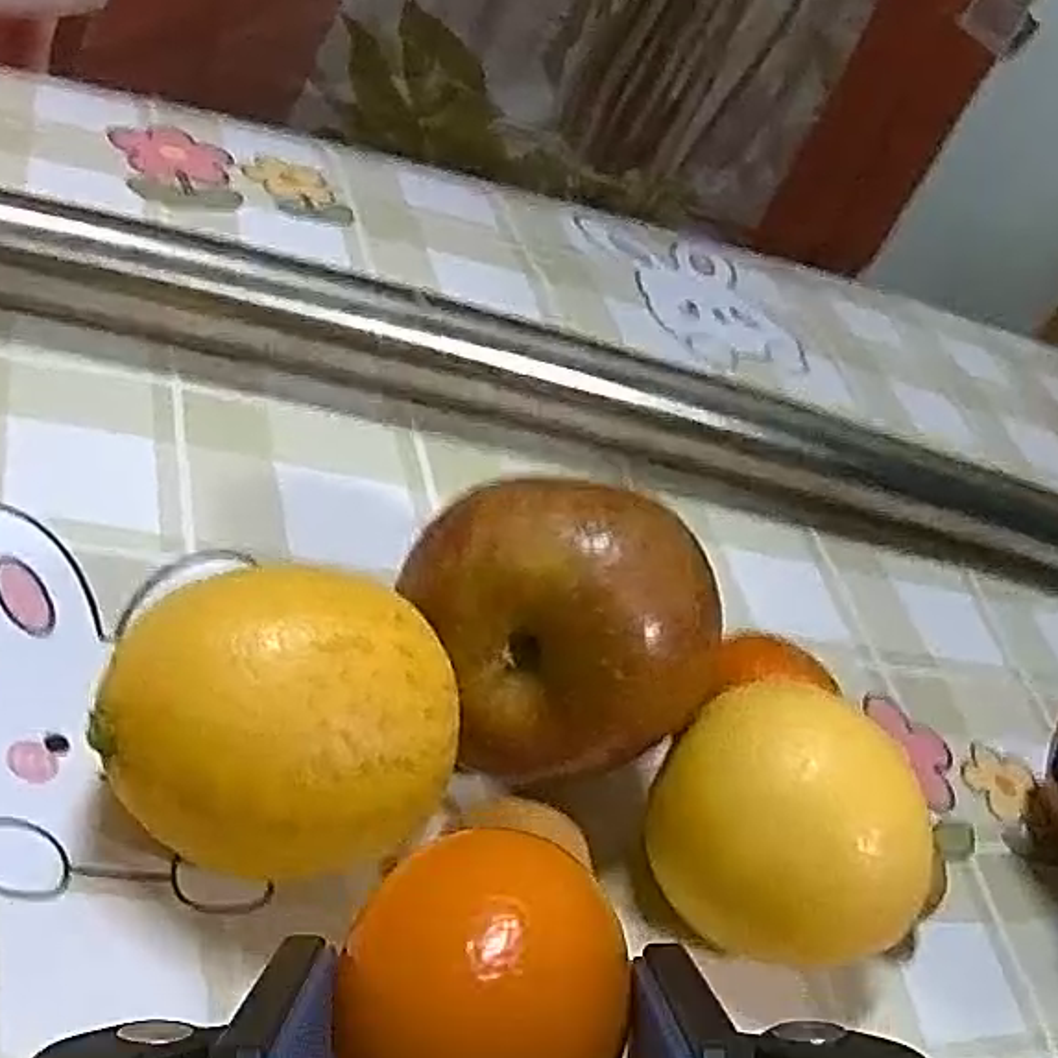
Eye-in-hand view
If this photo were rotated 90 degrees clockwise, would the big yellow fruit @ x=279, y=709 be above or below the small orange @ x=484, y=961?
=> Above.
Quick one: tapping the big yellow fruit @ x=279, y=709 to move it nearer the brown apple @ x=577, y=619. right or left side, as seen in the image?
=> Left.
